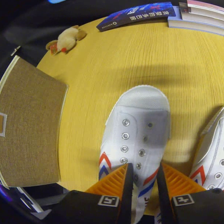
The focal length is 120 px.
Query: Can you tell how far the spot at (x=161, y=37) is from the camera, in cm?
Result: 21.3 centimetres.
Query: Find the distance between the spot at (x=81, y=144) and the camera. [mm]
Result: 228 millimetres.
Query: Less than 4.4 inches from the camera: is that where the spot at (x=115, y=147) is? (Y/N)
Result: N.
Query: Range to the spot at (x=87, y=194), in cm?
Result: 7.0 centimetres.
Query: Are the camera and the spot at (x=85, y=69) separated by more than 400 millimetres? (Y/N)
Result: N.
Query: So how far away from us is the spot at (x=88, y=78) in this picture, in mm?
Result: 274 millimetres.
